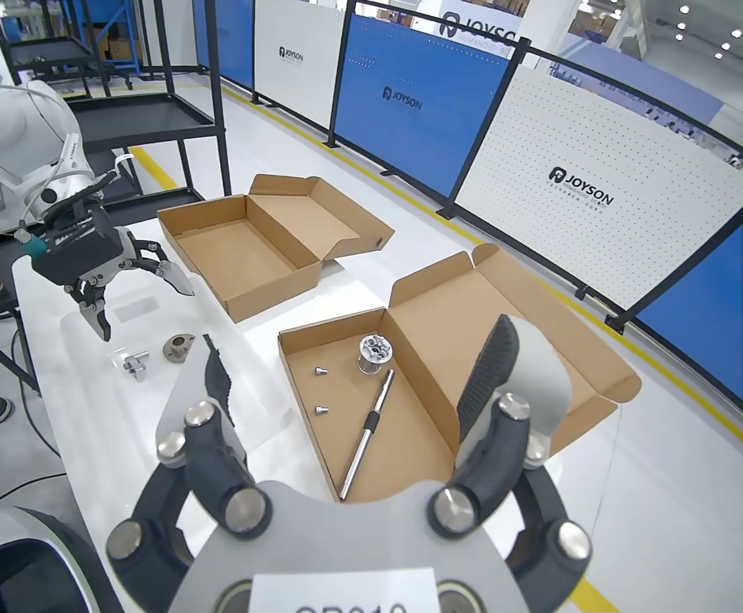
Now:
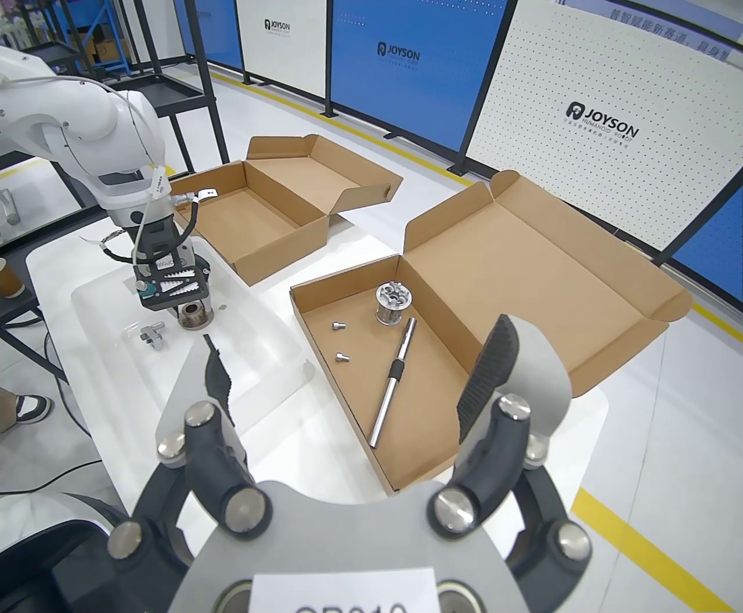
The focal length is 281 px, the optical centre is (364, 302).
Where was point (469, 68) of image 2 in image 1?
[466, 123]
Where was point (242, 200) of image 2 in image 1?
[240, 232]
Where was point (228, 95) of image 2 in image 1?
[236, 113]
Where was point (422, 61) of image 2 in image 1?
[422, 110]
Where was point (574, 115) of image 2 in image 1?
[556, 178]
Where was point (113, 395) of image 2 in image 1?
[91, 424]
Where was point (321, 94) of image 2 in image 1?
[326, 125]
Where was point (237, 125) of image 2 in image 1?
[241, 143]
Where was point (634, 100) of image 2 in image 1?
[611, 171]
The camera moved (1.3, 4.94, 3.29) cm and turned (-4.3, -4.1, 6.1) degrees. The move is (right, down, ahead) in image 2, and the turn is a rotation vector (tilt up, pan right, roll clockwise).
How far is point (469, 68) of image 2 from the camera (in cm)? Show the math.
Same point in image 1: (466, 123)
Lens distortion: too large to triangulate
Depth ≈ 162.4 cm
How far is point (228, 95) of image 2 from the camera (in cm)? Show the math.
Same point in image 1: (236, 113)
Lens distortion: too large to triangulate
Depth ≈ 264.3 cm
